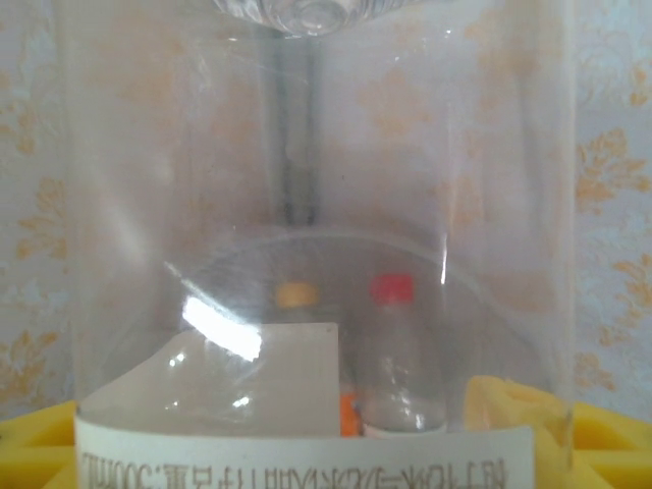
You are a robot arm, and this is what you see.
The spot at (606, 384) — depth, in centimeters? 34.2 cm.
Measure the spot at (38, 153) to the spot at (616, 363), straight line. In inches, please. Roughly 16.7 in in a straight line.
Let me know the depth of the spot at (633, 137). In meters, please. 0.225 m, roughly.
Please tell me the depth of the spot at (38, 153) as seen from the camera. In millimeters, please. I'd say 189 mm.
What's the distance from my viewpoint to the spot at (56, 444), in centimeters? Its depth is about 6.4 cm.
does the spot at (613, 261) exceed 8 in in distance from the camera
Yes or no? yes
